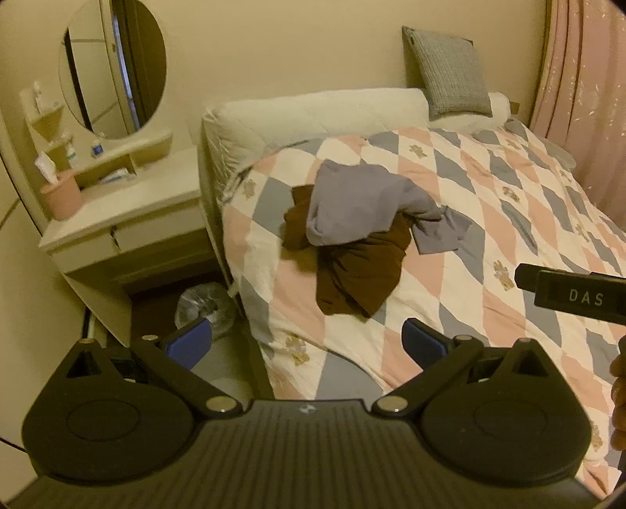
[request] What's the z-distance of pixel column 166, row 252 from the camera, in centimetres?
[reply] About 121.0 centimetres.
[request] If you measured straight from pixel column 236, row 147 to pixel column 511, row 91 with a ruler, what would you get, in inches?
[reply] About 66.7 inches.
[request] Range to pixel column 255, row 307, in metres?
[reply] About 0.638 metres.
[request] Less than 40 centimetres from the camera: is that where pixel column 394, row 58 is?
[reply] No.
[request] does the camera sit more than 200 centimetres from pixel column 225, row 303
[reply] No.
